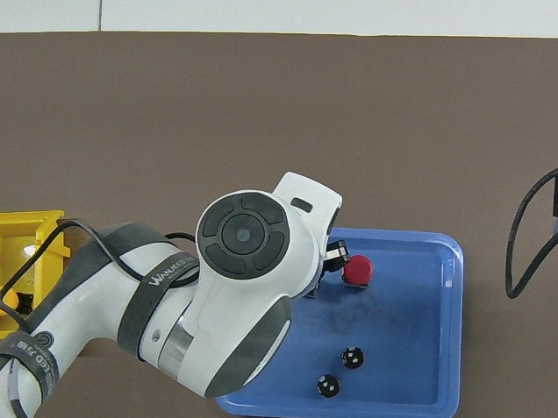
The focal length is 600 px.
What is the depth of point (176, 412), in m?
0.841
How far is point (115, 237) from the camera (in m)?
0.490
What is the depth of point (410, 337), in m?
0.846
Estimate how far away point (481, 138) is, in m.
0.882
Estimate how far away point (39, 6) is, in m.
0.910
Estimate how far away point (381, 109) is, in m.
0.887
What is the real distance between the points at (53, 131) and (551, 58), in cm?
73.9
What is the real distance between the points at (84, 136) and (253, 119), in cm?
24.6
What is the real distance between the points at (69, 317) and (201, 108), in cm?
51.5
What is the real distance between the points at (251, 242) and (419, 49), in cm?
57.6
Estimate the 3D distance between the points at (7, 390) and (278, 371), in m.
0.453
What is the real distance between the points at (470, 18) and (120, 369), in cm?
72.5
